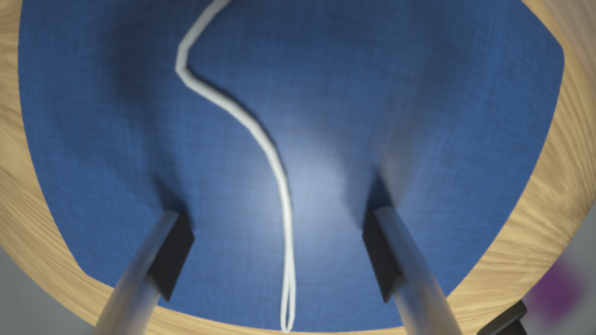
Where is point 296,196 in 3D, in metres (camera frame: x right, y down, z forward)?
(0.000, 0.010, 0.074)

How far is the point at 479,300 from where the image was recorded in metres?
0.133

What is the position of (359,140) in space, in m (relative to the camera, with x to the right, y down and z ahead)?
(0.018, -0.008, 0.066)

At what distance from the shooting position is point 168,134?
0.209 ft

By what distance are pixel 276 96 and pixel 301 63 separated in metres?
0.011

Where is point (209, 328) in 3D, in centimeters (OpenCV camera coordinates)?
(-6.5, 12.0, 13.0)

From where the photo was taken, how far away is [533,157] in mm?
69

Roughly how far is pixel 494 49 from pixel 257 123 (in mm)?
85

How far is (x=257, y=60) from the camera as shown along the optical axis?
2.17 inches

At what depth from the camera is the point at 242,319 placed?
0.117 meters

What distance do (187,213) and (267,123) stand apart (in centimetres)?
4.7

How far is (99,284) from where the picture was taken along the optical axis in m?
0.116

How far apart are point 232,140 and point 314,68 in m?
0.031

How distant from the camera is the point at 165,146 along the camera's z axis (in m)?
0.065

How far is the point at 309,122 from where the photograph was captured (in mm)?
63

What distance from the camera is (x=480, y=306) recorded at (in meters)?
0.142
